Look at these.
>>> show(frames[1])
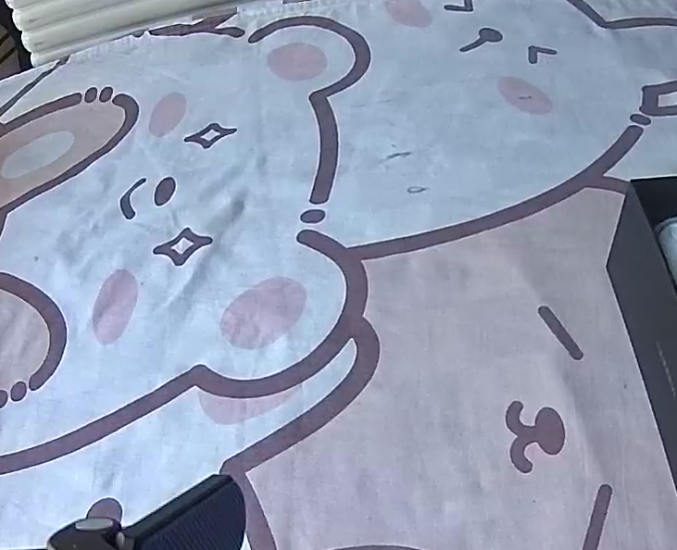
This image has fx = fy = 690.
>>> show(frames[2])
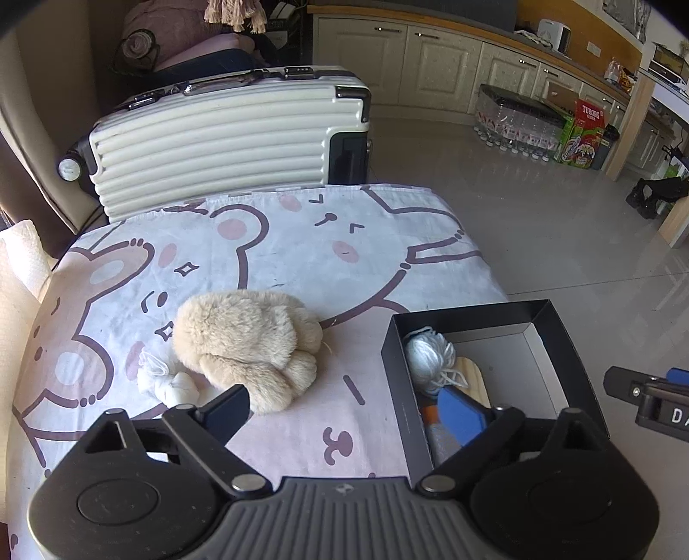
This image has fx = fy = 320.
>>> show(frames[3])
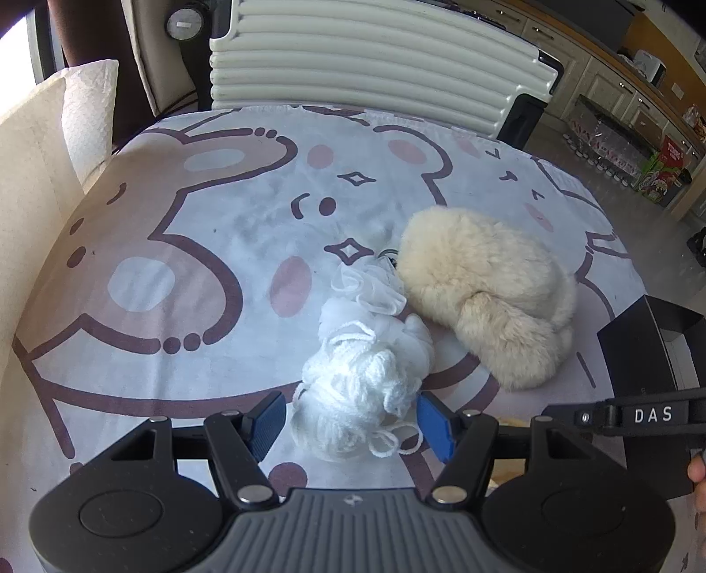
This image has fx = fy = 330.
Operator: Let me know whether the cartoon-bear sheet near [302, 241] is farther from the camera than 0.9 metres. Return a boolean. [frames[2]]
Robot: False
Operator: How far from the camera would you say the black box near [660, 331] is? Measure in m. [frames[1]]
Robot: 0.290
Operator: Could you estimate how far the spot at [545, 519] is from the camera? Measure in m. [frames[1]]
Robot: 0.287
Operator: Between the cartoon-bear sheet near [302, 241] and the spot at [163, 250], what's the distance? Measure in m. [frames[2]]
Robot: 0.213
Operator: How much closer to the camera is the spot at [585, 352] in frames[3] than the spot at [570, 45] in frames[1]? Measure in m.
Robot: 0.254
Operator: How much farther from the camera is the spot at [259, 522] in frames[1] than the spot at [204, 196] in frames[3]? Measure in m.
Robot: 0.045
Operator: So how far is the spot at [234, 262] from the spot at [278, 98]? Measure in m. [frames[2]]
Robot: 0.252
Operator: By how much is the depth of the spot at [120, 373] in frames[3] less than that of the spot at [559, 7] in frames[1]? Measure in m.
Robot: 0.346
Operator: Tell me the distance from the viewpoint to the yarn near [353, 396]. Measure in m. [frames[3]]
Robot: 0.144
